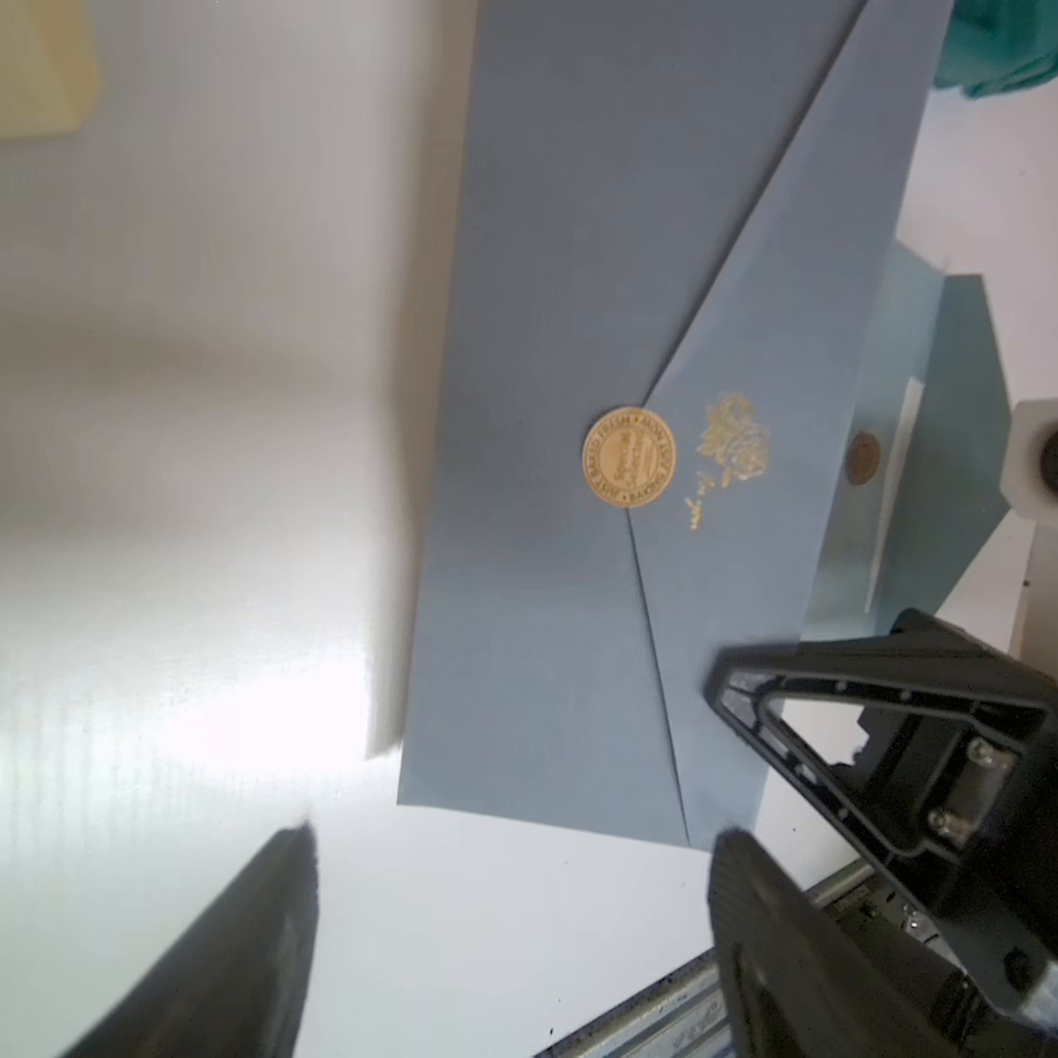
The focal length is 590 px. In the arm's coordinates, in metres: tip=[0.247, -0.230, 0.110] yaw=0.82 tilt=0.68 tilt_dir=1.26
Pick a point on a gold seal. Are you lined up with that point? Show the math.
Gold seal: at (629, 458)
Going straight down, the gripper lands at: (315, 653)
Gap right in the picture: about 0.073 m
Gap up in the picture: about 0.054 m
Picture right, in the arm's axes = (cos(yaw), sin(yaw)) = (cos(0.82), sin(0.82)) = (0.682, 0.731)
Picture up, in the arm's axes = (-sin(yaw), cos(yaw)) = (-0.731, 0.682)
Move = gap right * picture right + gap up * picture up = 0.073 * (0.682, 0.731) + 0.054 * (-0.731, 0.682) = (0.010, 0.090) m
Goal = tip + move = (0.247, -0.230) + (0.010, 0.090) = (0.257, -0.140) m
Distance to move = sqrt(0.010^2 + 0.090^2) = 0.091 m
Lined up (within 0.02 m)? 0.091 >= 0.02, so no
